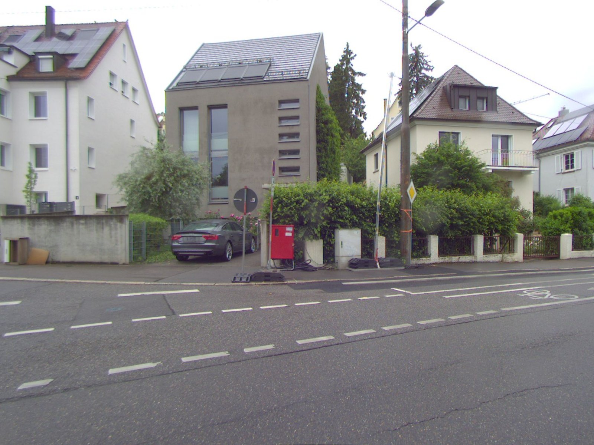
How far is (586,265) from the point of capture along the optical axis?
44.5 feet

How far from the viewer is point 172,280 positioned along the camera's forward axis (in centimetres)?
864

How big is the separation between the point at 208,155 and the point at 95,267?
34.2 ft

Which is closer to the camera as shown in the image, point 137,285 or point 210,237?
point 137,285

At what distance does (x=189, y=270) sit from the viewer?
32.9 ft

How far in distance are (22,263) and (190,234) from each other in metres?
4.78

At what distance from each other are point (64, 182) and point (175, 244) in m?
15.1

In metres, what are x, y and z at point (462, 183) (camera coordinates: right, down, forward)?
(8.28, -1.89, 17.91)

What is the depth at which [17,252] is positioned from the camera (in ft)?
39.3

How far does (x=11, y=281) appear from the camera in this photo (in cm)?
824

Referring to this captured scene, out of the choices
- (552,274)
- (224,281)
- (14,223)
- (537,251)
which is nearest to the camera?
(224,281)

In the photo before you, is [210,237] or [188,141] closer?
[210,237]

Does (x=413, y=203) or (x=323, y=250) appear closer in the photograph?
(x=323, y=250)

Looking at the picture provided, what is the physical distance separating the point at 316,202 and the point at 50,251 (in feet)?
28.3

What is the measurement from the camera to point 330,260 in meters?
11.5

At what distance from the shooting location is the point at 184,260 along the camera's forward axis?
40.4ft

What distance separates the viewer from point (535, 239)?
2097cm

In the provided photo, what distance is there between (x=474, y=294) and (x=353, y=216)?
5130 mm

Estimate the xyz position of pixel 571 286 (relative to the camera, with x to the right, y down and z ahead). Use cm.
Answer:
(673, 150, 860)

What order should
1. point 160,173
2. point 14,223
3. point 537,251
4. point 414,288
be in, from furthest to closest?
1. point 537,251
2. point 160,173
3. point 14,223
4. point 414,288

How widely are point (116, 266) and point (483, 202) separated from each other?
13337 millimetres

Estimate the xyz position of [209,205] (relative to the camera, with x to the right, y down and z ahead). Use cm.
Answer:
(-454, -84, 1941)

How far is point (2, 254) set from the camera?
39.0 feet
